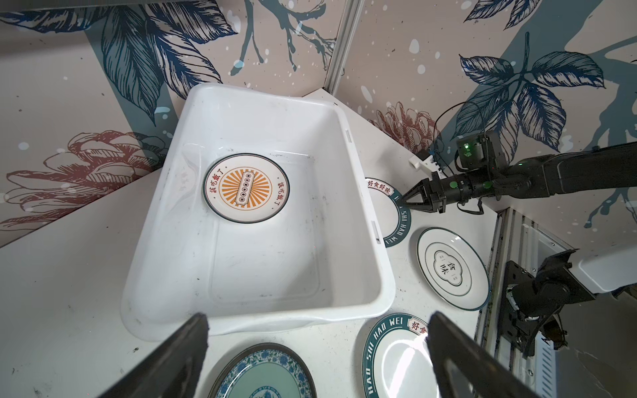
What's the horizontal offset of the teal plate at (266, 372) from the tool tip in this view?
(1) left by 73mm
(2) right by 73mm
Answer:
1
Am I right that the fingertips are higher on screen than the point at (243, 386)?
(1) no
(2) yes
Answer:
2
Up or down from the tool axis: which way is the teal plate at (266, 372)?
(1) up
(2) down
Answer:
2
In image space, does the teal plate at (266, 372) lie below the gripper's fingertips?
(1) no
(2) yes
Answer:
2
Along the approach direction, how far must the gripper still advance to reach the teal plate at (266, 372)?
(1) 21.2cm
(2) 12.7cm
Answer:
2
